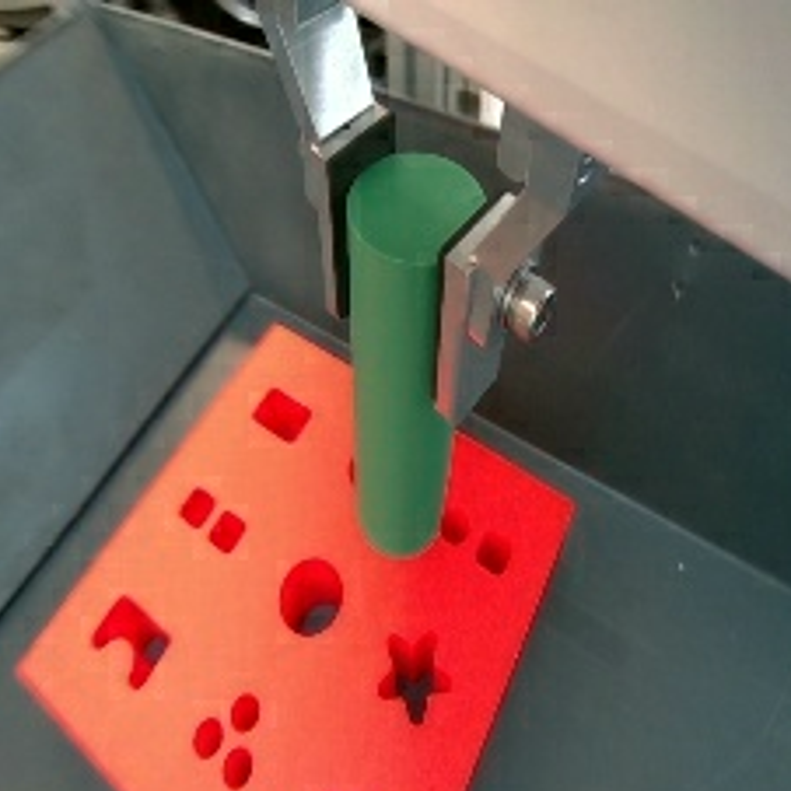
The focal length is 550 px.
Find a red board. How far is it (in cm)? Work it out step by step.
Position in the image: (236, 659)
Endpoints: (119, 533), (479, 749)
Apparent size = sqrt((479 - 119)^2 + (749 - 533)^2) = 420 px
Physical size: about 22.7 cm
Depth = focal length * physical size / apparent size = 550 * 22.7 / 420 = 29.7 cm
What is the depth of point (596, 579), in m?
0.35
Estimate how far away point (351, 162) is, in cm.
13.1
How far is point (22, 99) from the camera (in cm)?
39.9
